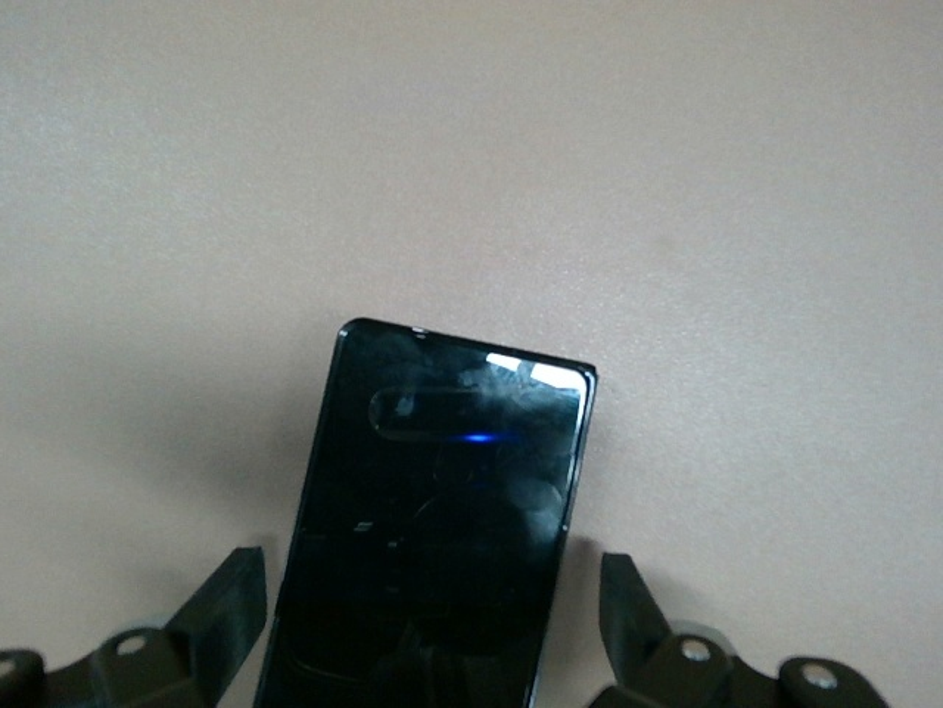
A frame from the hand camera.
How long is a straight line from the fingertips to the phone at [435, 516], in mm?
25 millimetres
